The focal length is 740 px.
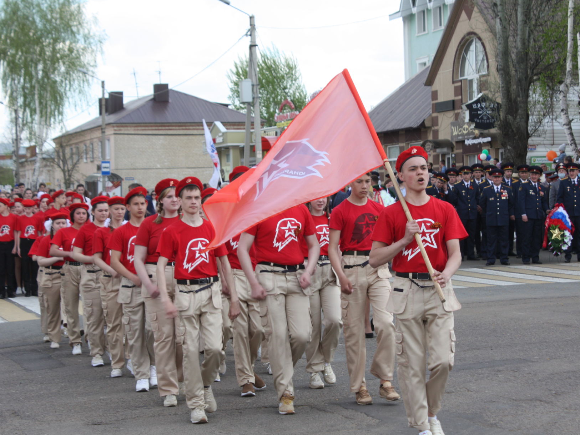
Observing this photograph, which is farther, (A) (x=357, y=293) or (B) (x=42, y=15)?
(B) (x=42, y=15)

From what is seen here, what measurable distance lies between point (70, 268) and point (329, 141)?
4.92 m

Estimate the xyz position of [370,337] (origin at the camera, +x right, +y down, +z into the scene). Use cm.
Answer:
(105, 156, 970)

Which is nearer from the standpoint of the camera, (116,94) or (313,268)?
(313,268)

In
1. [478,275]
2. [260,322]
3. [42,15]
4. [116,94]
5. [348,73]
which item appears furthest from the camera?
[116,94]

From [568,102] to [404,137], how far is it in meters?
12.0

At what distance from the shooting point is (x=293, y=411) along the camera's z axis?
6255 millimetres

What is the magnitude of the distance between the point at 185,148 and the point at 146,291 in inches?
2400

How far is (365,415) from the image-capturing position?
6149mm

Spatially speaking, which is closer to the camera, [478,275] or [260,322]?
[260,322]

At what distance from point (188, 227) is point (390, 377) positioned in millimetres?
2227

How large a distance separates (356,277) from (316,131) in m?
1.43

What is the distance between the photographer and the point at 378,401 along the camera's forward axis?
660 centimetres

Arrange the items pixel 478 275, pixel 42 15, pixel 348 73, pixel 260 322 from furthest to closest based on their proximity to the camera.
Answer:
pixel 42 15
pixel 478 275
pixel 260 322
pixel 348 73

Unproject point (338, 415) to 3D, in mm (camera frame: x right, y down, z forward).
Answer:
(406, 1648, 6157)

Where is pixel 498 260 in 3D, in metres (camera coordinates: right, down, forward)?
(5.41, 1.11, 19.30)

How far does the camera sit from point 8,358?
9.50 metres

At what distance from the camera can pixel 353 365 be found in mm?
6638

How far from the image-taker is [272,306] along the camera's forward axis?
658cm

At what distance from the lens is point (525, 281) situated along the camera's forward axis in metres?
14.9

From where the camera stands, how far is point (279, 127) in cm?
4499

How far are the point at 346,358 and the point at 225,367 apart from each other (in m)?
1.35

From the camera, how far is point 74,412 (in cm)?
667
